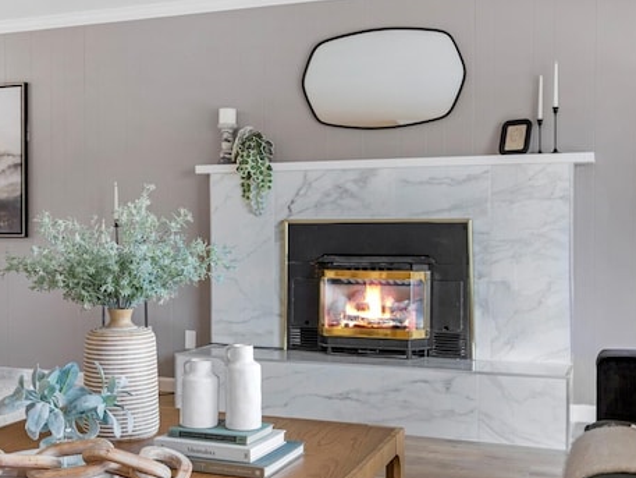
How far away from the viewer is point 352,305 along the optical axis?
4.90 metres

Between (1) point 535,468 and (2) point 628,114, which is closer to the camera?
(1) point 535,468

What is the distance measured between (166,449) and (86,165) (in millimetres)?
4084

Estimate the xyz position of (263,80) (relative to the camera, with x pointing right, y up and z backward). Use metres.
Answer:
(-0.34, 0.98, -5.30)

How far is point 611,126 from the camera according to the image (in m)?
4.68

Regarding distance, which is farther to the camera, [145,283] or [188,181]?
[188,181]

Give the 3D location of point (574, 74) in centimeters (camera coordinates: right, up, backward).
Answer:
(138, 88, -474)

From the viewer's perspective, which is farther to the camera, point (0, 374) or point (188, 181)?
point (188, 181)

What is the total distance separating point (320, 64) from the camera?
5.16 meters

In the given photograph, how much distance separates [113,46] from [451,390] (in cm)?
315

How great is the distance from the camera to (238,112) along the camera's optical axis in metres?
5.35

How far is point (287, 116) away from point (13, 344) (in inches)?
98.9

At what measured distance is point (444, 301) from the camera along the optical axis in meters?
4.81

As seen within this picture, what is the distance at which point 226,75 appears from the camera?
5384 mm

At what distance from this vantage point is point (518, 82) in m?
4.83

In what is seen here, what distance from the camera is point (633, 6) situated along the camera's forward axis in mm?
4643

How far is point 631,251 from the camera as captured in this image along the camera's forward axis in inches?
183

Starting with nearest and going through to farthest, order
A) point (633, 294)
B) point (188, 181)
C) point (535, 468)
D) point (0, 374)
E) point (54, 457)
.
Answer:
1. point (54, 457)
2. point (0, 374)
3. point (535, 468)
4. point (633, 294)
5. point (188, 181)

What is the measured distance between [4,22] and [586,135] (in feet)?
12.8

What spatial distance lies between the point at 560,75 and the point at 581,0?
16.0 inches

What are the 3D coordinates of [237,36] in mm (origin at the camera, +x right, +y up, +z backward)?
(-505, 1258, -5367)

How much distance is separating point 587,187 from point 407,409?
1545 millimetres

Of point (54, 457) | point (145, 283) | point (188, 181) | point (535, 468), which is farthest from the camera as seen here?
point (188, 181)
